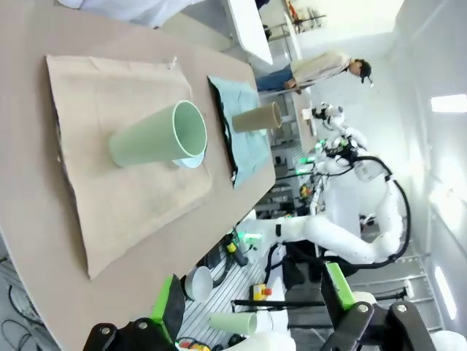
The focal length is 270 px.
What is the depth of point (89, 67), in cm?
39.1
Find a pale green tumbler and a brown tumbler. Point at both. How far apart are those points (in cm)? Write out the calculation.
Pale green tumbler: at (171, 134), depth ≈ 33.8 cm
Brown tumbler: at (265, 117), depth ≈ 84.5 cm
Offset across the image ≈ 23.4 cm
Depth offset = 84.5 − 33.8 = 50.7 cm
Total distance = √(offset across the image² + depth offset²) = √(23.4² + 50.7²) = 55.8 cm
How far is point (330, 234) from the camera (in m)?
1.057
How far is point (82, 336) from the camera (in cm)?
31.5
